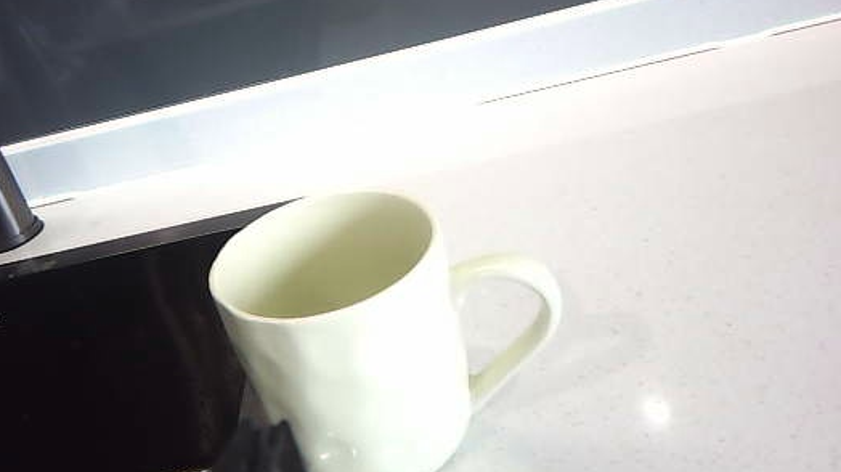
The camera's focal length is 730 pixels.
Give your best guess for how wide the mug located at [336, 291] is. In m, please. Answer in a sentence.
The width across the mug located at [336, 291] works out to 0.095m.
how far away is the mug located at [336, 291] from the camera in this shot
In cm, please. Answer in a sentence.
The depth of the mug located at [336, 291] is 31.4cm.
